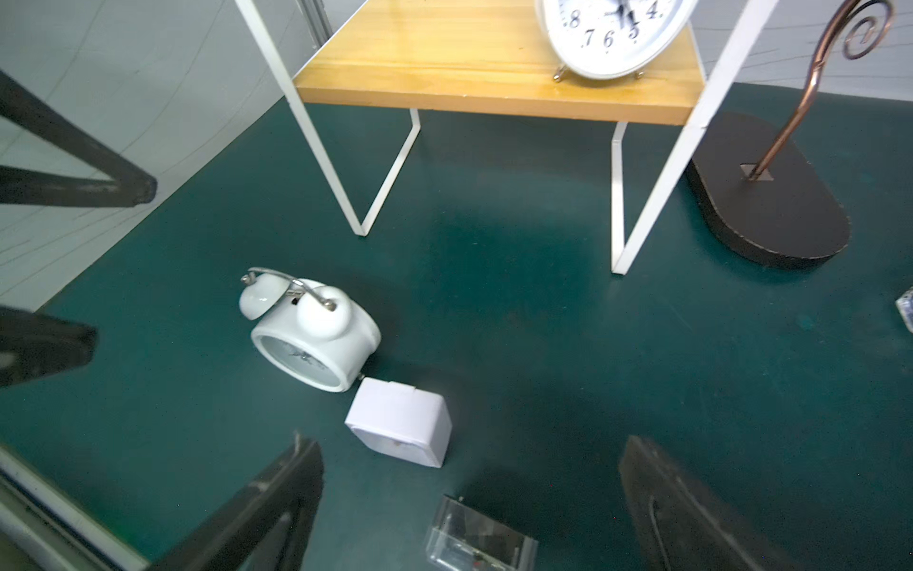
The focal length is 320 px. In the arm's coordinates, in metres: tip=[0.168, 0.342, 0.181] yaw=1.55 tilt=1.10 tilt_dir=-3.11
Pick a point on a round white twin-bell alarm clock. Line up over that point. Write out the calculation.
Round white twin-bell alarm clock: pixel (315, 334)
Spot straight below the gripper: (493, 506)
Offset right in the image ≈ -0.117 m
Offset up in the image ≈ 0.088 m
Image right, in the arm's axes = (cos(yaw), sin(yaw)) = (cos(1.55), sin(1.55)) = (0.021, 1.000)
Image up, in the arm's axes = (-sin(yaw), cos(yaw)) = (-1.000, 0.021)
Move = offset right · image right + offset up · image up = -0.117 · (0.021, 1.000) + 0.088 · (-1.000, 0.021) = (-0.090, -0.115) m
Goal = tip + move = (0.168, 0.342) + (-0.090, -0.115) = (0.078, 0.227) m
Length of the move = √((-0.090)² + (-0.115)²) = 0.146 m
Lined up to begin with (within 0.02 m)? 0.146 ≥ 0.02, so no
